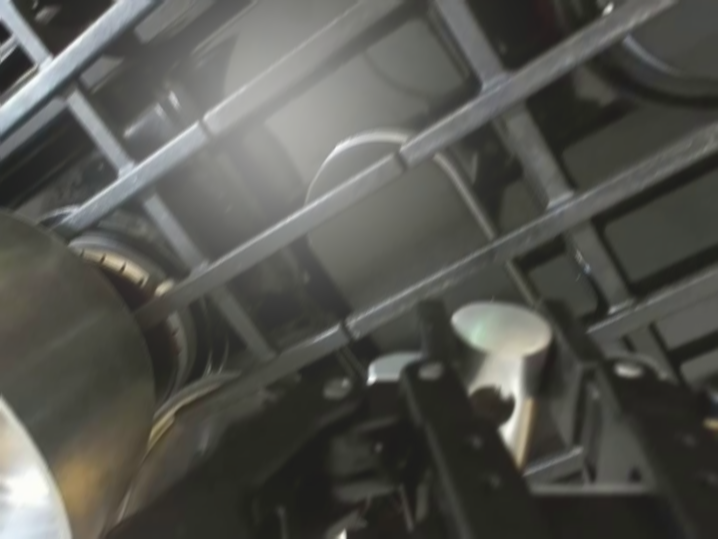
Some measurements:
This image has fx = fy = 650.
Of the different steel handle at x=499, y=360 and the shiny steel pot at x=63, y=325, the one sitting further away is the shiny steel pot.
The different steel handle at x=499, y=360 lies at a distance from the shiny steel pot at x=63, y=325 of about 172 mm.
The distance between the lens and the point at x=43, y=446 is 210 mm.
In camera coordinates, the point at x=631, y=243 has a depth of 293 mm.
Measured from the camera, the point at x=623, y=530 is 87 mm away.
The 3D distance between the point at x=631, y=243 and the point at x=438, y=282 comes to 99 mm.
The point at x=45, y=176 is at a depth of 345 mm.
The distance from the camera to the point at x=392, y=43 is 275 mm.
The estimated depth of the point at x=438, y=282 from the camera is 262 mm.
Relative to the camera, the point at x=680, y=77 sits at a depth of 256 mm.
